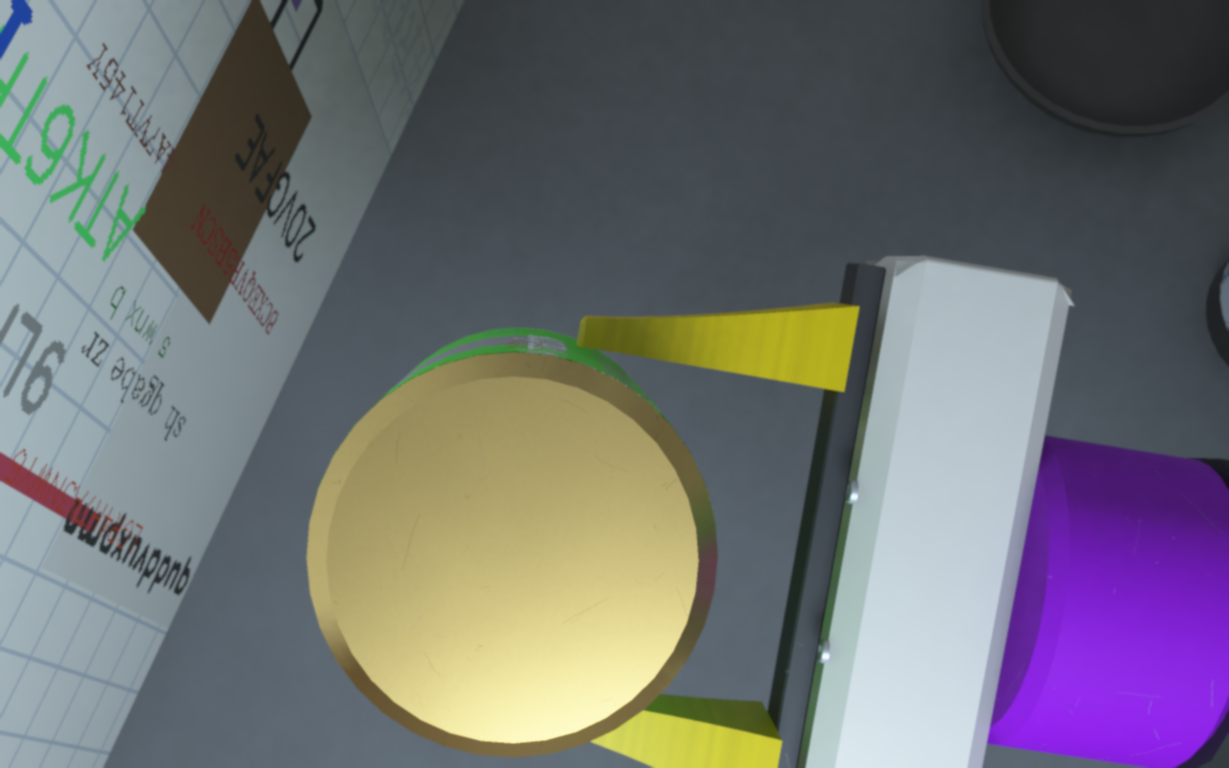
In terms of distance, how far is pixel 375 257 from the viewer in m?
0.564

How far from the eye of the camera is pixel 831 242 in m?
0.563

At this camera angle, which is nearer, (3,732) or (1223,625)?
(1223,625)

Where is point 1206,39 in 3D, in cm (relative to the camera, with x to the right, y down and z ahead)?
(22.6, -13.1, 57.3)

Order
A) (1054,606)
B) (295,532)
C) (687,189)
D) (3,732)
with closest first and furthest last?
(1054,606)
(3,732)
(295,532)
(687,189)

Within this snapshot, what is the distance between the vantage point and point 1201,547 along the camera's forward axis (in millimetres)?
301

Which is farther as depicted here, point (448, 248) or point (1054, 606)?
point (448, 248)

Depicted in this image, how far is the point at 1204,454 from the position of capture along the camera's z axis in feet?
1.758

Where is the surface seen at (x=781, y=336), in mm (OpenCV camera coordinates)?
(35, -10, 312)

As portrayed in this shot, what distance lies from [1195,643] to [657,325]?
0.409 ft

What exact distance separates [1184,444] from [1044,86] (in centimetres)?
14.5

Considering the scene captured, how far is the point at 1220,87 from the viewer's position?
1.822ft

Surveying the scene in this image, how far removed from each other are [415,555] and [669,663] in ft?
0.163

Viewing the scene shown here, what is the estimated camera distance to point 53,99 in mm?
337

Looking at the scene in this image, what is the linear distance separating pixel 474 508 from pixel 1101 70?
1.317ft

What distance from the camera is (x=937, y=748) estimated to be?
312 millimetres

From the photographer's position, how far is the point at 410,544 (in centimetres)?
26.6

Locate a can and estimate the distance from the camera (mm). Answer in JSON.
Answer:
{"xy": [513, 547], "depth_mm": 267}
